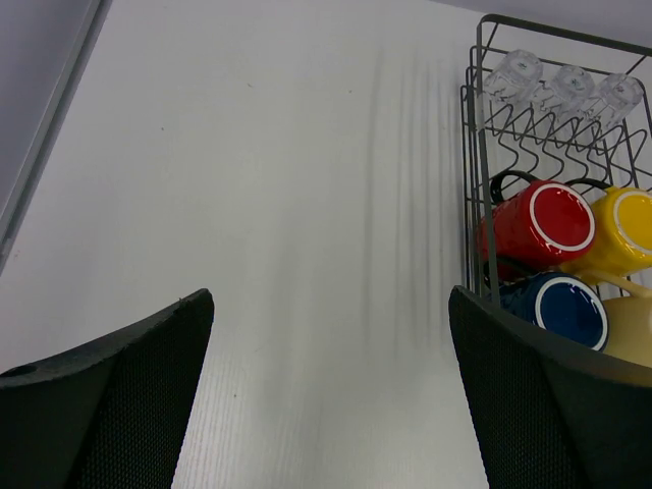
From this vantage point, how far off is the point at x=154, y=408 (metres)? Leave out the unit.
0.101
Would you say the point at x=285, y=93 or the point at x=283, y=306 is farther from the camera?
point at x=285, y=93
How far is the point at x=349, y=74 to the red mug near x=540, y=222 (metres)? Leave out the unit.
0.313
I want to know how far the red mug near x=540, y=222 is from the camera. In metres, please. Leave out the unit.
0.370
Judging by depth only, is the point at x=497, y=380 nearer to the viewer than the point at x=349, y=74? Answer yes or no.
Yes
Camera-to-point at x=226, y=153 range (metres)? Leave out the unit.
0.466
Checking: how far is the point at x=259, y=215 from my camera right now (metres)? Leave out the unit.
0.446
